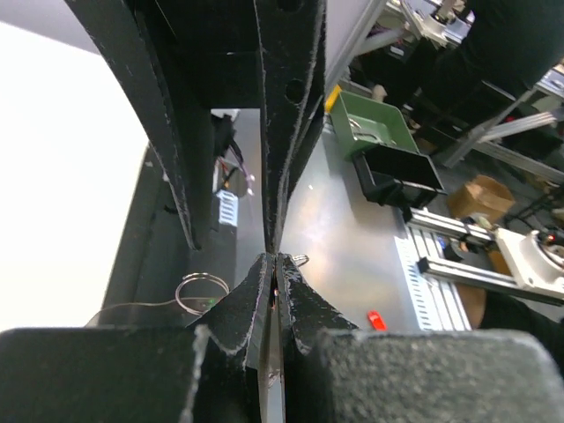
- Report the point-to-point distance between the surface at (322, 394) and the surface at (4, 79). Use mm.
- around 759mm
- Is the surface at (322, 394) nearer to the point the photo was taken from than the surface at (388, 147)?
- yep
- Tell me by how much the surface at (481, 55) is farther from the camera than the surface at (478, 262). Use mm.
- around 719mm
